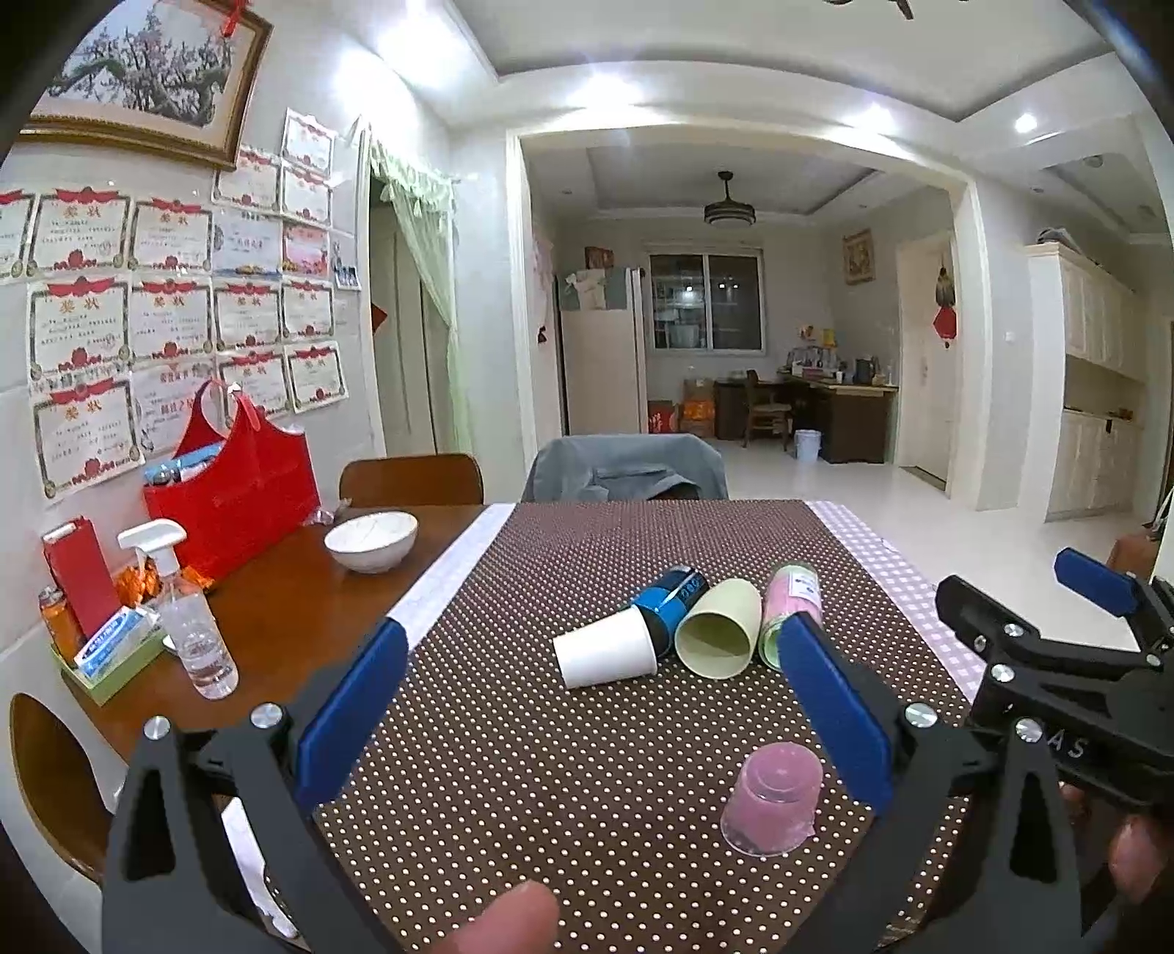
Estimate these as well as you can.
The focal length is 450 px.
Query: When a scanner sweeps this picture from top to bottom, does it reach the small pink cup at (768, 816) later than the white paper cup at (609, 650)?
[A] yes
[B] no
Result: A
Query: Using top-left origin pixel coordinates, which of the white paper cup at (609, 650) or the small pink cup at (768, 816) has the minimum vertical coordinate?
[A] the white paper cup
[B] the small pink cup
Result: A
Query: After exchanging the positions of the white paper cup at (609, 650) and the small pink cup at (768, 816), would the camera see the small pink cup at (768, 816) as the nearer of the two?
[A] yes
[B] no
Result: B
